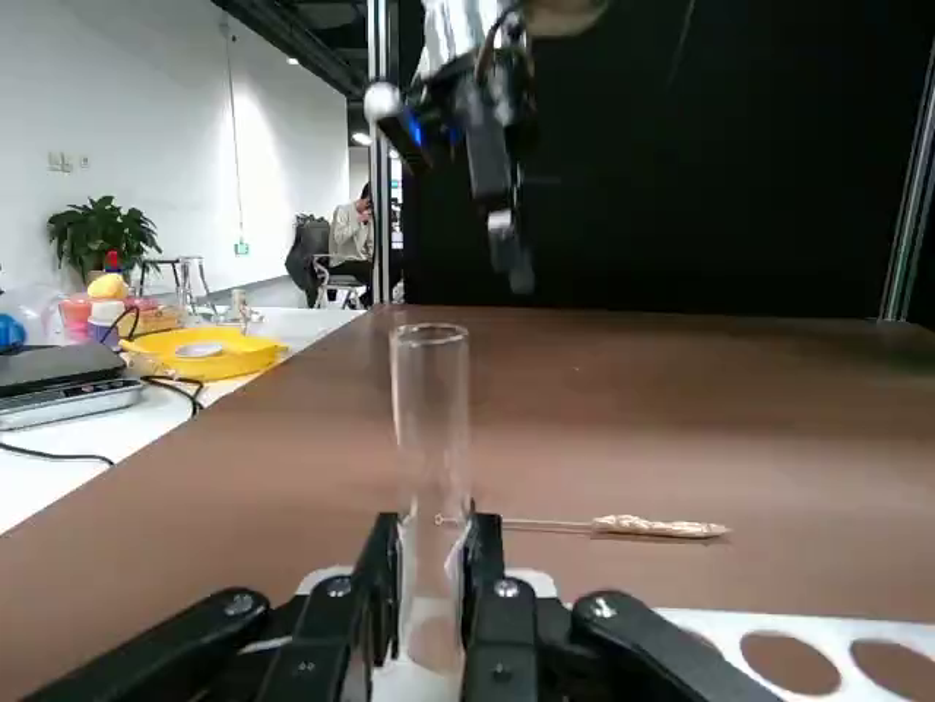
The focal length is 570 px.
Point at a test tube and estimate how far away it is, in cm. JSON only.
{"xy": [427, 351], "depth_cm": 12.8}
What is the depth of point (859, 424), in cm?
59.5
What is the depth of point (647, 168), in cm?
124.8
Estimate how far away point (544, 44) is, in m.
1.206
